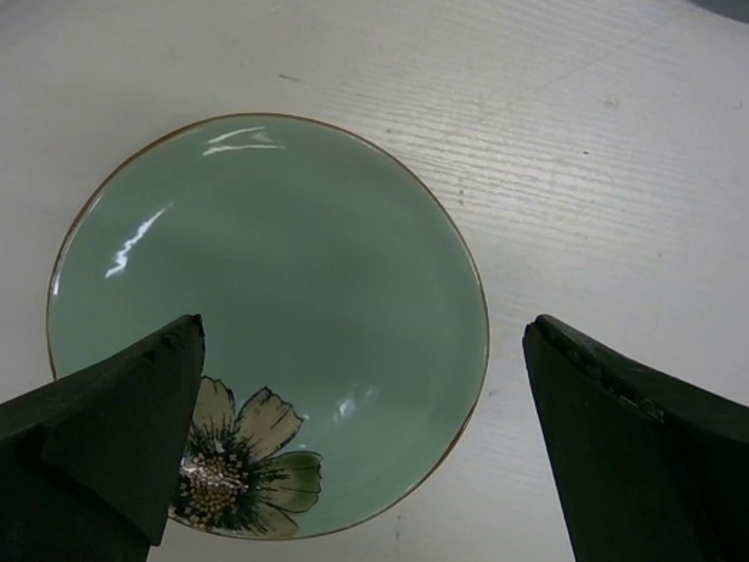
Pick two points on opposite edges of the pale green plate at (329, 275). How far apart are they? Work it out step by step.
Real span ≈ 19.8 cm
Opposite edges: (137, 154), (411, 488)
Span in the image = √((411 - 137)² + (488 - 154)²) = 432 px
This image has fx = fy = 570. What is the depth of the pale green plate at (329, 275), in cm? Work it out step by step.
Depth = focal length × real span / span in the image = 570 × 19.8 / 432 = 26.1 cm
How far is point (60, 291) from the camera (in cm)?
25.0
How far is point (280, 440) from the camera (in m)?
0.268
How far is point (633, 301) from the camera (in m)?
0.269
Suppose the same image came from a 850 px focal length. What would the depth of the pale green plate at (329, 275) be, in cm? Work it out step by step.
Depth = focal length × real span / span in the image = 850 × 19.8 / 432 = 39.0 cm
